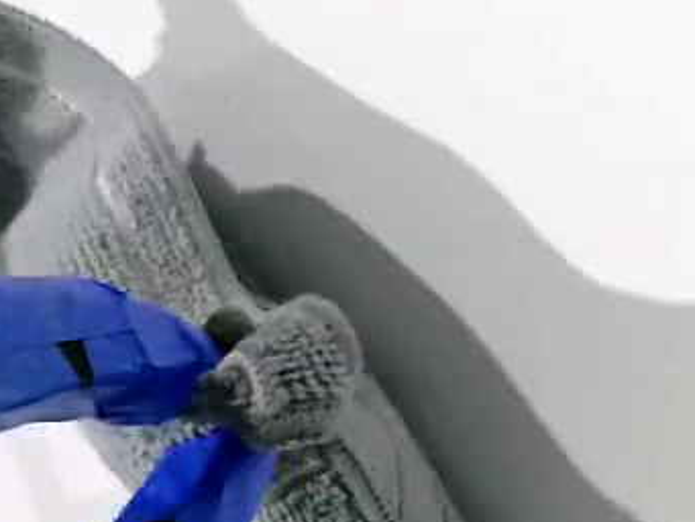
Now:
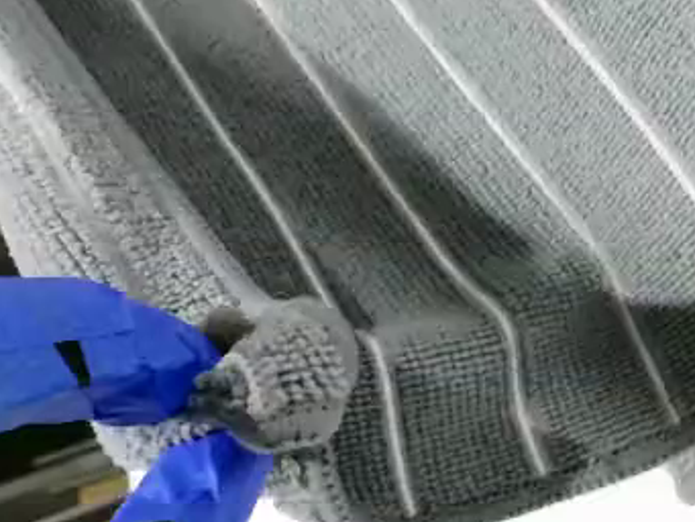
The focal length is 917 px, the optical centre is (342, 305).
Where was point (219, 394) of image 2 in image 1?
moved
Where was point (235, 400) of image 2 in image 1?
moved
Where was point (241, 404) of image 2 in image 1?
moved
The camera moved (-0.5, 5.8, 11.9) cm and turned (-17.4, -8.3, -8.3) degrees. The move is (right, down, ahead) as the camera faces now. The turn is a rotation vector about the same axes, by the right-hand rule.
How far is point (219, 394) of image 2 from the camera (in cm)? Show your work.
In image 1: it moved, so can't triangulate
Depth ~ 12.2 cm
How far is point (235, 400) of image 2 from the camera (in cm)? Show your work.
In image 1: it moved, so can't triangulate
Depth ~ 12.2 cm
